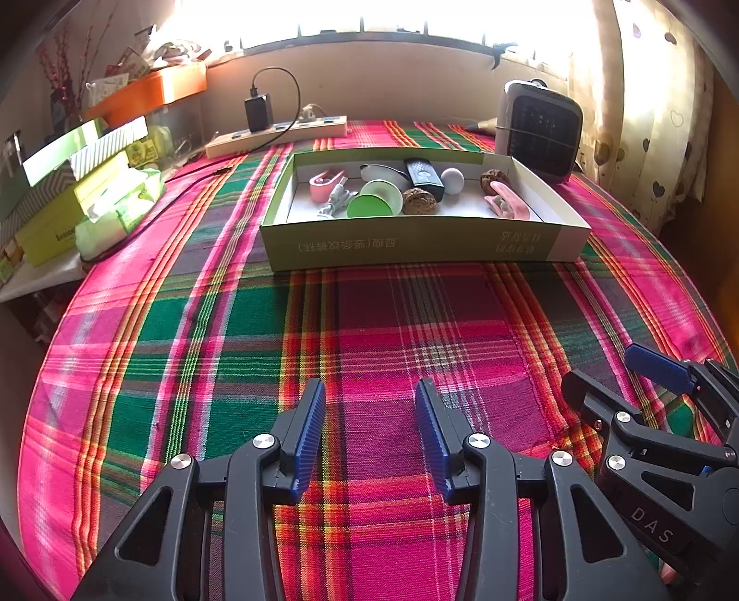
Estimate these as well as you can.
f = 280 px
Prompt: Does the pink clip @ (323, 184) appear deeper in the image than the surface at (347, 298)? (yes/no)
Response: yes

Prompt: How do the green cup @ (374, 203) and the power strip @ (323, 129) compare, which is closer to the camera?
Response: the green cup

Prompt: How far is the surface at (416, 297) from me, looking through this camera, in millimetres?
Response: 165 millimetres

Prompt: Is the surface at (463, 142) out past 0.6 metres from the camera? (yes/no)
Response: no

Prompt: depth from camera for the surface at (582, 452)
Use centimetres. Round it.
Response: 10 centimetres

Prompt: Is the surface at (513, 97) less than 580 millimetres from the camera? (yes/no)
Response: yes

